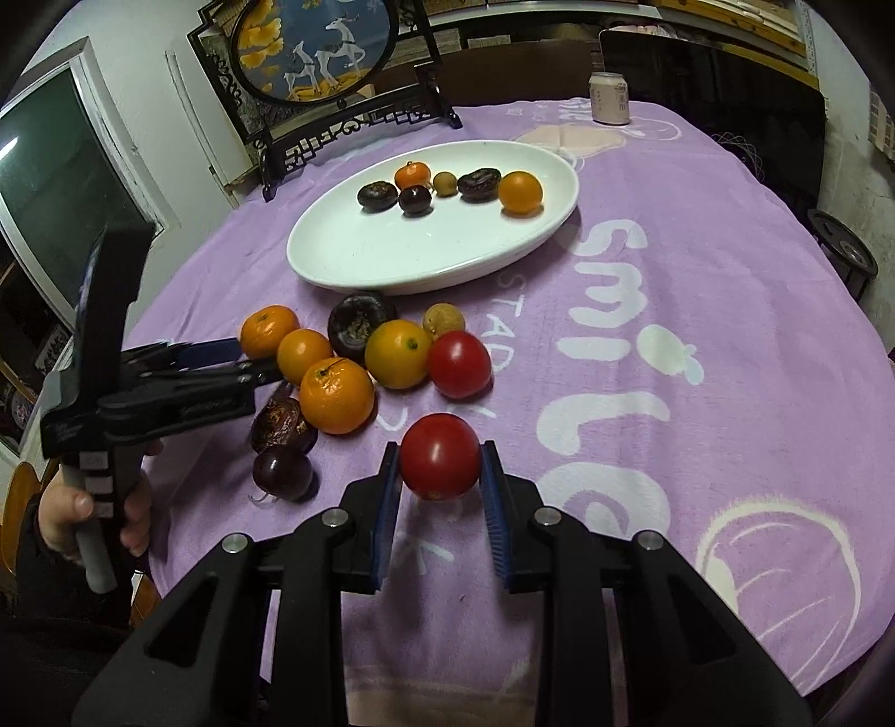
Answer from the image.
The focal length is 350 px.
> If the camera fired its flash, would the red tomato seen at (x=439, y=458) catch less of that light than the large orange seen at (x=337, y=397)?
no
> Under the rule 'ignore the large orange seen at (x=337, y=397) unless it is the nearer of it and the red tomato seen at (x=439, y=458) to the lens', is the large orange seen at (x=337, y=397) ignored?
yes
